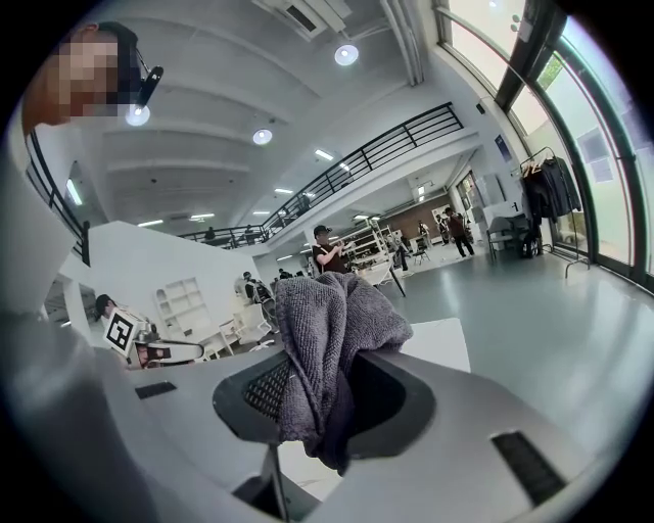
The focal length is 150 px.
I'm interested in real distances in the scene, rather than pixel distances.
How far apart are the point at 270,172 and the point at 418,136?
5.606m

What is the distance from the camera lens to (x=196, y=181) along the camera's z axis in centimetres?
440.9

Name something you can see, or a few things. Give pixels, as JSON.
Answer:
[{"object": "cloth", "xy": [329, 325]}]

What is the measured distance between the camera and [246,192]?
627.6 centimetres

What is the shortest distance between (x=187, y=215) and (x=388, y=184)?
8.423 meters

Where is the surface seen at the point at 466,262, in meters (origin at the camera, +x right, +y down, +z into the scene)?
(3.371, -0.092, 2.982)

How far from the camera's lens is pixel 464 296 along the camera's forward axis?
176.3 centimetres

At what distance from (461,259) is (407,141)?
3.363m

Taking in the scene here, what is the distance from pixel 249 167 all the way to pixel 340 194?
4137 millimetres

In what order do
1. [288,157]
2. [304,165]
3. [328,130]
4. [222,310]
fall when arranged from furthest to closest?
1. [304,165]
2. [288,157]
3. [328,130]
4. [222,310]

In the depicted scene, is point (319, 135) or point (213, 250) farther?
point (319, 135)

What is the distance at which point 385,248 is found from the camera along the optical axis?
14.199 ft

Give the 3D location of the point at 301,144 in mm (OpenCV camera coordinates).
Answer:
(-965, -4558, 4848)

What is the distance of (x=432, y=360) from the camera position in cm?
39.9

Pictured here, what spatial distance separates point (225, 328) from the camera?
2.819 meters

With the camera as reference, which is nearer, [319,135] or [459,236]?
[459,236]

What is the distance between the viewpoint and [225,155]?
4171 millimetres

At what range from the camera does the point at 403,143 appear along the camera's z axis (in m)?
3.095
